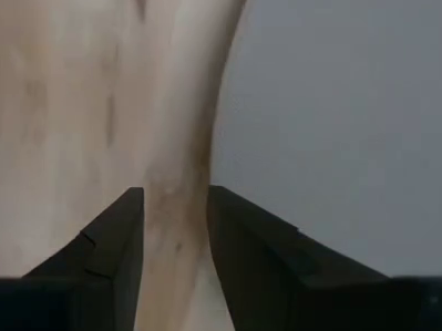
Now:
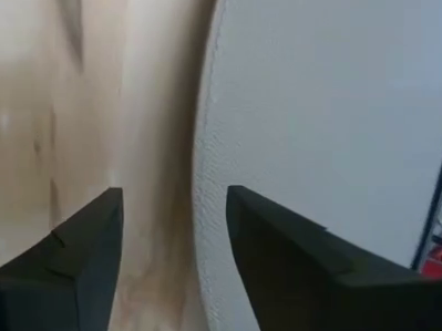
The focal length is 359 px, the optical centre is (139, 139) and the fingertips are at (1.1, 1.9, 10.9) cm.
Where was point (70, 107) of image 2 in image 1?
[131, 46]
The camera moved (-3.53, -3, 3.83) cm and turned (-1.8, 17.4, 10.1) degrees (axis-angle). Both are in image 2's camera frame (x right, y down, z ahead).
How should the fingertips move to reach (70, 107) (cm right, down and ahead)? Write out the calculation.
Same point in image 1: (131, 46)
Lens distortion: small
With the camera's turn undone = (131, 46) rotated by (1.8, -17.4, -10.1) degrees = (-1, 41)
Parallax in x = -1 − 70 = -71 px
Pixels from centre = -1 − 139 = -140 px
Depth = (focal length × move right − pixels from centre × move ahead) / parallax = (359 × (-3.53) − (-140) × 3.83) / (-71) = (-1267.27 − (-536.2)) / (-71) = -731.07 / (-71) = 10.3 cm
Right of the camera = (x − centre x) × depth / focal length = (70 − 139) × 10.3 / 359 = -2.0 cm
Down from the camera = (y − centre y) × depth / focal length = (107 − 139) × 10.3 / 359 = -0.9 cm
Offset = (right, down, depth) − fingertips = (-2.0, -0.9, 10.3) − (1.1, 1.9, 10.9) = (-3.1, -2.8, -0.6) cm
Would the fingertips close on that exact spot? no
